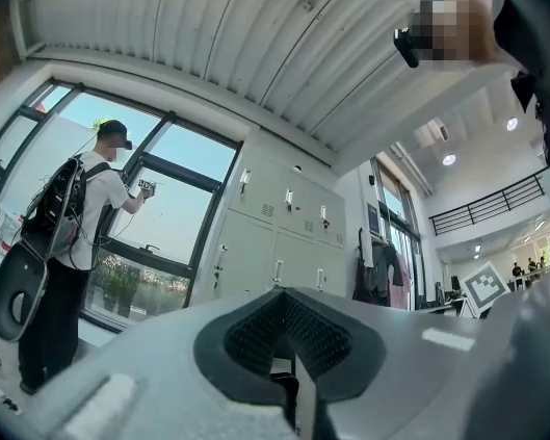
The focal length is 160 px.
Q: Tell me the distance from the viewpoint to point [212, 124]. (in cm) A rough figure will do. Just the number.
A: 157
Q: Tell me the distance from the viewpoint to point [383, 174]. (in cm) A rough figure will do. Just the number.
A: 409
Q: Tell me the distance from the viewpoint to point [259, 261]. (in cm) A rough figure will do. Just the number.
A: 74
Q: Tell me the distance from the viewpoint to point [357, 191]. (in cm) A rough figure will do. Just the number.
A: 224
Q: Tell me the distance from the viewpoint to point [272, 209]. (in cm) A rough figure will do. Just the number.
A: 87
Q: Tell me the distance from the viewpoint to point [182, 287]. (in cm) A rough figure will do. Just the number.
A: 114
